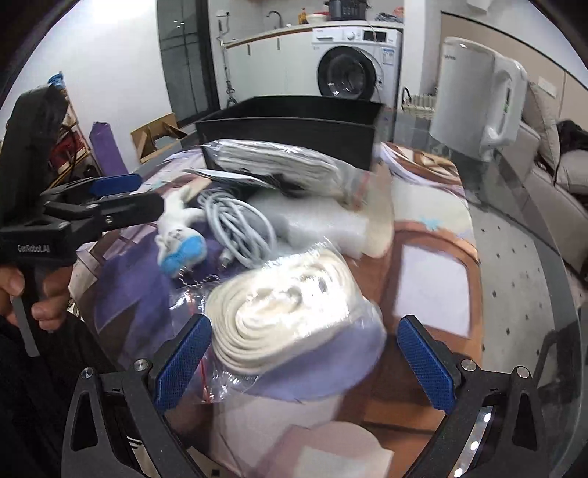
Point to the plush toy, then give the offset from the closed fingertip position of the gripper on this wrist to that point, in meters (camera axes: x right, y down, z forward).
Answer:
[180,235], offset (-0.084, -0.049, 0.005)

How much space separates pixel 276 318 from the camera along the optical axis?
0.10 metres

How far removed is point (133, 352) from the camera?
108 millimetres

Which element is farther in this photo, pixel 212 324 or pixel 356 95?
pixel 356 95

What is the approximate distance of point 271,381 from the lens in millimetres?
104

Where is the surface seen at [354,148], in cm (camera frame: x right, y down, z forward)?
(3.8, -8.1, 15.6)

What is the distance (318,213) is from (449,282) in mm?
107

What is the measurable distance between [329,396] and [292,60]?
2023mm

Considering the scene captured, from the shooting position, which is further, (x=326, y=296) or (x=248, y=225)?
(x=248, y=225)

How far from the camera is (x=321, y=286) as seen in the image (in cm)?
11.3

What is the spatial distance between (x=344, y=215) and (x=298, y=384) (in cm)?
10.9

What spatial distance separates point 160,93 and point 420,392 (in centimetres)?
177.3

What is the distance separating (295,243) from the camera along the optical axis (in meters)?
0.15

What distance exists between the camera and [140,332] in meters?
0.12

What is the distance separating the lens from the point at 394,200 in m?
0.20

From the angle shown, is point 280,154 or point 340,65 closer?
point 280,154

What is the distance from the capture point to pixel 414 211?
0.619 ft

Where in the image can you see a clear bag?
[294, 313]

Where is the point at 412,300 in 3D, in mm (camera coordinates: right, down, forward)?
(69, 29, 131)
